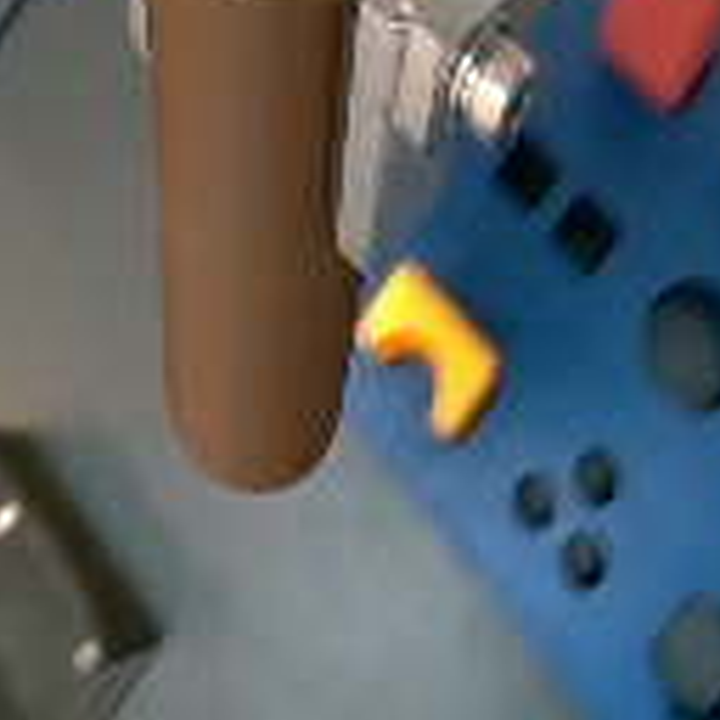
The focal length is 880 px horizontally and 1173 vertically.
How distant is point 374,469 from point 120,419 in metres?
0.142

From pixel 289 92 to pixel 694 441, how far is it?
0.305 meters

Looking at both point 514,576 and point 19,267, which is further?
point 19,267

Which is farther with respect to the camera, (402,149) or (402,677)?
(402,677)

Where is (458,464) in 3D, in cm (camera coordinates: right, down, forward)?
(4.2, 3.4, 39.9)

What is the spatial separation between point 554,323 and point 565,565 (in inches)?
3.59

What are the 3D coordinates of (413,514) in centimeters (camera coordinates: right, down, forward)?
(2.5, 5.7, 45.0)

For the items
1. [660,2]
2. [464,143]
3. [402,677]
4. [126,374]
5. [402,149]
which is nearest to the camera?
[402,149]

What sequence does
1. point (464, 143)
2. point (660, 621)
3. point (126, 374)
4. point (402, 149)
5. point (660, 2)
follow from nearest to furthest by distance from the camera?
point (402, 149)
point (660, 2)
point (660, 621)
point (464, 143)
point (126, 374)

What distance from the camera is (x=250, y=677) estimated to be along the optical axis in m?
0.456

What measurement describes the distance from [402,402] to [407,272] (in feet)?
0.203

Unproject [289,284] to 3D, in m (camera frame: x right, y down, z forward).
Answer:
(-0.012, -0.010, 0.151)

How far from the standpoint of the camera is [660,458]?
387mm

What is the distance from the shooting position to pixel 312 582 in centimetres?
45.5

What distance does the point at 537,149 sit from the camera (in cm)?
41.3

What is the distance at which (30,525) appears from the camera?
0.421 m

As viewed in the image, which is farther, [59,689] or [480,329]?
[59,689]

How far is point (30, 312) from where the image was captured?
49.2cm

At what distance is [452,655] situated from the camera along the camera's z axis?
44.2 centimetres

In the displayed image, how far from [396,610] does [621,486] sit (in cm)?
12.1

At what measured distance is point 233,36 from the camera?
0.384 feet

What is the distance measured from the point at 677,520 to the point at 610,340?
0.061 m

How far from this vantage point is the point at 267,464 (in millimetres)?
186
